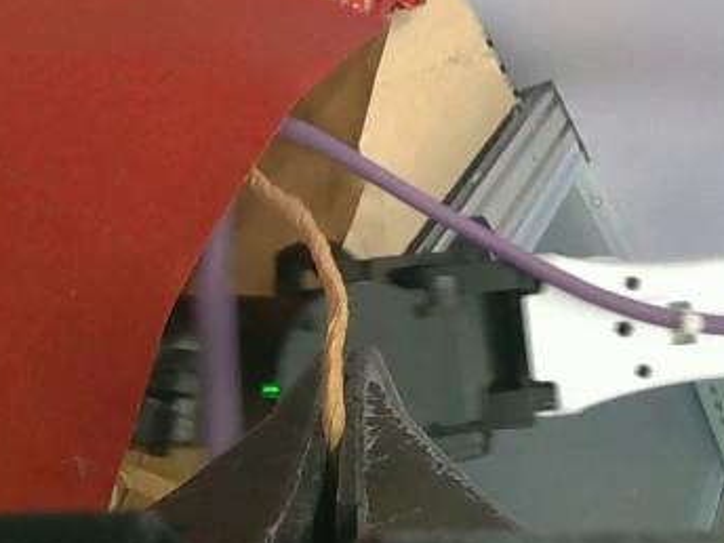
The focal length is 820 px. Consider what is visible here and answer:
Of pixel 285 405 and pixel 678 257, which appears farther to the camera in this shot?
pixel 678 257

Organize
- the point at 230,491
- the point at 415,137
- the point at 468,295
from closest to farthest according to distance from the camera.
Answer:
the point at 230,491 → the point at 468,295 → the point at 415,137

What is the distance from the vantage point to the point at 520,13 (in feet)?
2.575

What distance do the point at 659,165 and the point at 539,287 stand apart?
56.9 centimetres

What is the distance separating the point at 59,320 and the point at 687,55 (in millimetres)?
675

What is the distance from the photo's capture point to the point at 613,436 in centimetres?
83.8

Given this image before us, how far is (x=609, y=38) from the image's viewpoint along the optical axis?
2.478 ft

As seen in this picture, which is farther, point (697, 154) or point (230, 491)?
point (697, 154)

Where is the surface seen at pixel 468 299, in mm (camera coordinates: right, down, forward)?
(40, 10, 308)

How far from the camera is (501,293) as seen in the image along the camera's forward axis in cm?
31.9

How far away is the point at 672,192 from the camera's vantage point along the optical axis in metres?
0.835

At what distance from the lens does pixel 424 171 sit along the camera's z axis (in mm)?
686

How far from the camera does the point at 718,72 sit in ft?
2.365

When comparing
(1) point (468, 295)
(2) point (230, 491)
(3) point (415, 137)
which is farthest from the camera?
(3) point (415, 137)

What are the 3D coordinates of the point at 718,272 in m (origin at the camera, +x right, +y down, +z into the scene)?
(0.137, 0.000, 0.308)

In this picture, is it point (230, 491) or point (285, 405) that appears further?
point (285, 405)

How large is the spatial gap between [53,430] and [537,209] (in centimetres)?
65.3

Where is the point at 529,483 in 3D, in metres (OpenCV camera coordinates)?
(0.149, 0.187, 0.732)

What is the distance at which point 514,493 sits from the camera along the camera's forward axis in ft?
2.349

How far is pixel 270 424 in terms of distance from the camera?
0.346ft

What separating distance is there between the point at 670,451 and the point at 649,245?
0.234 m
